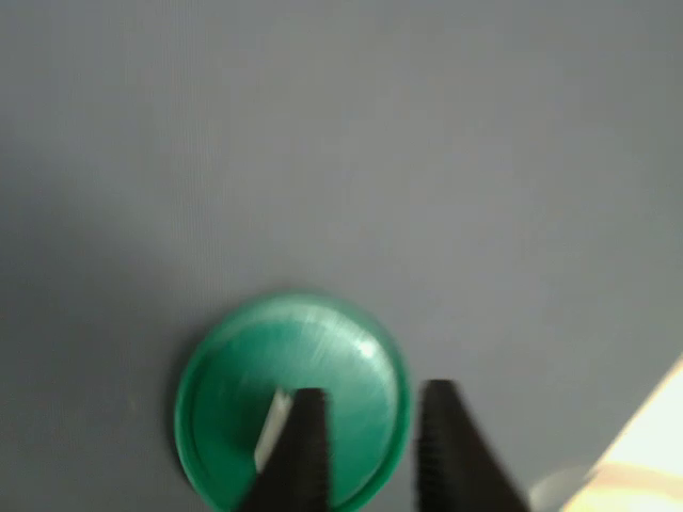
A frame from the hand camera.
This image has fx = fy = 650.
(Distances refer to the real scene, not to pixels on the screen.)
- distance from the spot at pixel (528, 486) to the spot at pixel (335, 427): 8.4 centimeters.
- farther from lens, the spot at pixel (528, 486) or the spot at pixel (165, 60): The spot at pixel (528, 486).
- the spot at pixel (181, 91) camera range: 22.3 centimeters.
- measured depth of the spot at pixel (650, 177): 25.6 centimeters.
